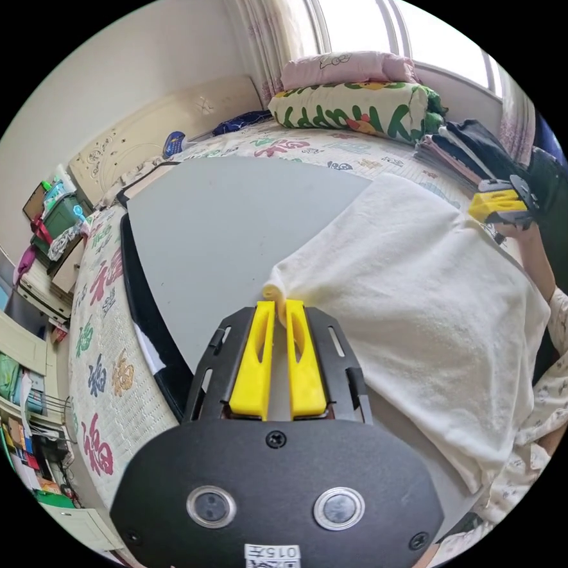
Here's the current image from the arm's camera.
The front-to-back separation from the spot at [356, 315] back to the spot at [311, 199] is 6.5 inches.
Measured from the camera, the spot at [180, 215] is 16.1 inches away.
The spot at [225, 174] has a depth from the camera of 20.4 inches.
